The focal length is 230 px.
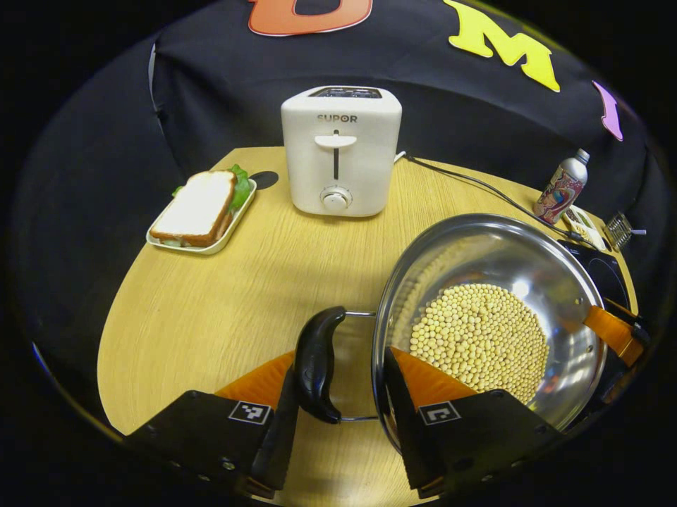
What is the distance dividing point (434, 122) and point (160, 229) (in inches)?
22.01

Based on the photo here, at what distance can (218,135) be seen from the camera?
0.428m

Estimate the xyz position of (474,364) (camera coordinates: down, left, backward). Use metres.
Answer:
(0.113, -0.120, -0.152)

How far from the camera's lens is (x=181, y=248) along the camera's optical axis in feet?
0.713

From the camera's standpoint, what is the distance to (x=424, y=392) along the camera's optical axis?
3.16 inches

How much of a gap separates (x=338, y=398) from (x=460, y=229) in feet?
0.616

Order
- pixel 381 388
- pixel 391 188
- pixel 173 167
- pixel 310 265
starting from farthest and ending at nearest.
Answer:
pixel 173 167
pixel 391 188
pixel 310 265
pixel 381 388

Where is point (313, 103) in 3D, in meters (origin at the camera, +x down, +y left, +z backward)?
(-0.154, 0.025, -0.161)

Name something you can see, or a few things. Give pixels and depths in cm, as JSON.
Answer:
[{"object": "tray", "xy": [223, 241], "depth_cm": 23.0}, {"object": "white toaster", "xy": [339, 151], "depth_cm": 19.3}]

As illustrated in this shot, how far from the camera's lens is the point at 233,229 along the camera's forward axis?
0.248 metres

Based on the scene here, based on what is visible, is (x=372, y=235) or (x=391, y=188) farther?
(x=391, y=188)

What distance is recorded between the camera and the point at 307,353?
0.114 m

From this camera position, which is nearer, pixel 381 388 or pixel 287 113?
pixel 381 388

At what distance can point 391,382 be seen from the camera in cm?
10.0

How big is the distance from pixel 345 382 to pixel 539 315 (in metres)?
0.232

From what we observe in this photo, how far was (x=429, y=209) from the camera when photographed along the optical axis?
0.944 feet

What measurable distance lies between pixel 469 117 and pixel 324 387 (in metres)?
0.594

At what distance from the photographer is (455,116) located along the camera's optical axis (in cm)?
37.0
